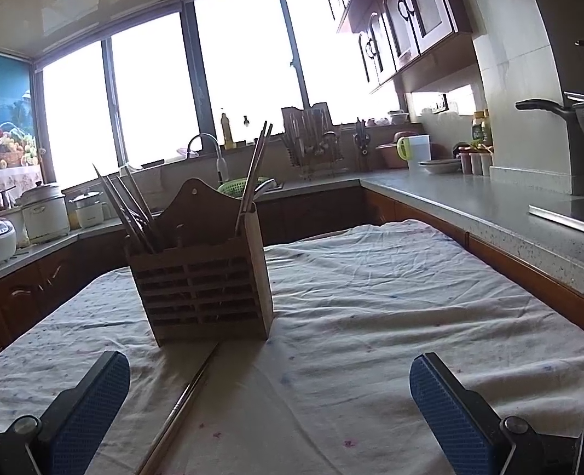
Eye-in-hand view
Q: please estimate depth for the desk near (370, 318)
No need to be exact.
A: 33 cm
Q: Distance from camera: which is greater, the wooden holder near (203, 288) or the loose chopsticks near (162, 439)?
A: The wooden holder
Q: Give me the range from the camera to the surface at (426, 464). No need to be exact.
A: 16 cm
Q: Tell me the distance from the viewpoint to the surface at (294, 258). No need to be exact.
A: 57 cm
Q: Give the depth of the surface at (348, 113) relative to the camera. No need to be exact.
A: 199 cm
